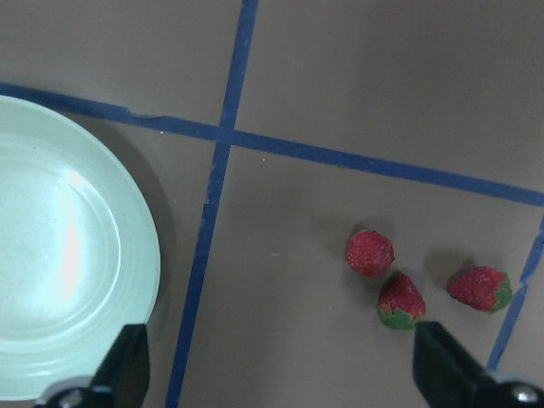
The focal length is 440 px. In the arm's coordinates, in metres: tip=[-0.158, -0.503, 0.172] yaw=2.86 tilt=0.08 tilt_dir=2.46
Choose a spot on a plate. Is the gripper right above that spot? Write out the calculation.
Plate: pixel (48, 251)
Going straight down, the gripper lands at: (252, 232)
Offset right in the picture ≈ -0.134 m
Offset up in the picture ≈ -0.005 m
Picture right, in the arm's axes = (cos(yaw), sin(yaw)) = (cos(2.86), sin(2.86)) = (-0.961, 0.278)
Picture up, in the arm's axes = (-sin(yaw), cos(yaw)) = (-0.278, -0.961)
Move = offset right × picture right + offset up × picture up = -0.134 × (-0.961, 0.278) + (-0.005) × (-0.278, -0.961) = (0.130, -0.032) m
Goal = tip + move = (-0.158, -0.503) + (0.130, -0.032) = (-0.028, -0.535) m
Distance to move = √(0.130² + (-0.032)²) = 0.134 m
Lined up (within 0.02 m)? 0.134 ≥ 0.02, so no
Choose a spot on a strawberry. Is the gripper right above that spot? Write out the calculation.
Strawberry: pixel (483, 288)
Going straight down, the gripper lands at: (252, 232)
Offset right in the picture ≈ 0.153 m
Offset up in the picture ≈ -0.039 m
Picture right, in the arm's axes = (cos(yaw), sin(yaw)) = (cos(2.86), sin(2.86)) = (-0.961, 0.278)
Picture up, in the arm's axes = (-sin(yaw), cos(yaw)) = (-0.278, -0.961)
Move = offset right × picture right + offset up × picture up = 0.153 × (-0.961, 0.278) + (-0.039) × (-0.278, -0.961) = (-0.136, 0.080) m
Goal = tip + move = (-0.158, -0.503) + (-0.136, 0.080) = (-0.294, -0.423) m
Distance to move = √((-0.136)² + 0.080²) = 0.158 m
Lined up (within 0.02 m)? 0.158 ≥ 0.02, so no
